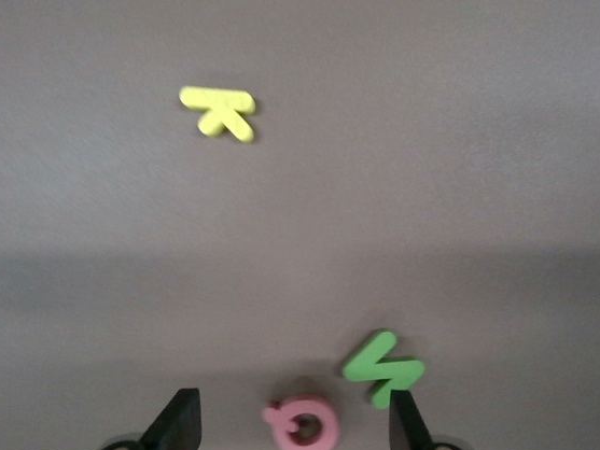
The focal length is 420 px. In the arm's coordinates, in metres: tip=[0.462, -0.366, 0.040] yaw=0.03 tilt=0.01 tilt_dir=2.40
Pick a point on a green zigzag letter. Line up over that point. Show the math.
Green zigzag letter: pixel (382, 367)
Where the gripper would land: (301, 377)
Offset right in the picture ≈ 0.040 m
Offset up in the picture ≈ 0.008 m
Picture right, in the arm's axes = (cos(yaw), sin(yaw)) = (cos(0.03), sin(0.03)) = (1.000, 0.030)
Picture up, in the arm's axes = (-sin(yaw), cos(yaw)) = (-0.030, 1.000)
Move = offset right × picture right + offset up × picture up = 0.040 × (1.000, 0.030) + 0.008 × (-0.030, 1.000) = (0.040, 0.009) m
New position = tip + move = (0.462, -0.366) + (0.040, 0.009) = (0.502, -0.357) m
Distance to move = √(0.040² + 0.009²) = 0.041 m
Lined up already (within 0.02 m)? 0.041 ≥ 0.02, so no
